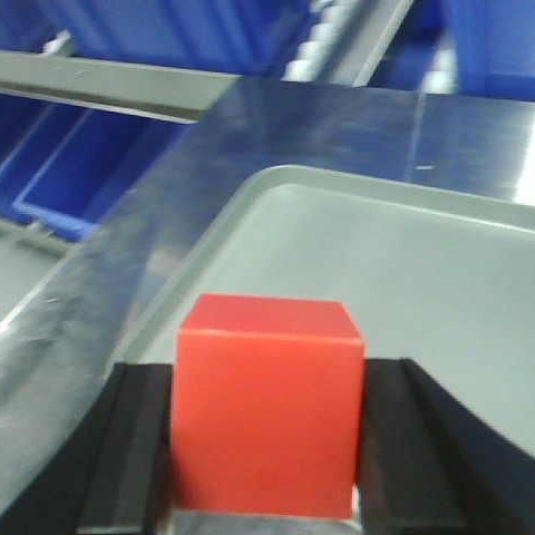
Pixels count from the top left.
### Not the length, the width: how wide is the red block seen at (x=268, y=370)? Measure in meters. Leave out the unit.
0.033

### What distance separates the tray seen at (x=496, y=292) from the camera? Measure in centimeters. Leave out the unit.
32.8

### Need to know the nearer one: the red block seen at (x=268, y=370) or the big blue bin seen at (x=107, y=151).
red block

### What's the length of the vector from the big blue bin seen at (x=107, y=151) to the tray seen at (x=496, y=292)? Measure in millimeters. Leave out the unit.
1155

